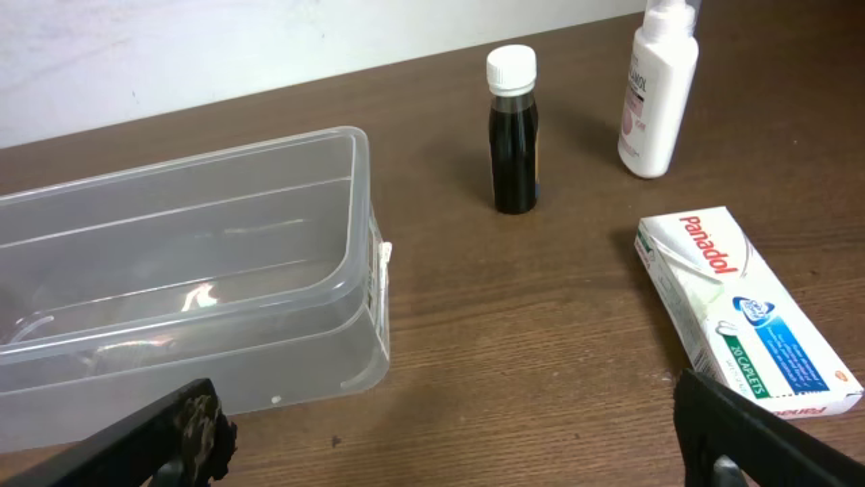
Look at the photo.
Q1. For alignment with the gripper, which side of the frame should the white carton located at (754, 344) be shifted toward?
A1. left

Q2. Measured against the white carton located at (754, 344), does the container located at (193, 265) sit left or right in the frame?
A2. left

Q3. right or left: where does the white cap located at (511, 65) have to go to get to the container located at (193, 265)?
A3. left

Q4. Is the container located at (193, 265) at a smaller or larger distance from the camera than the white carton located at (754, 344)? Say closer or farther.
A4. farther

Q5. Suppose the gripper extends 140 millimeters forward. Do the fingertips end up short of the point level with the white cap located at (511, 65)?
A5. yes

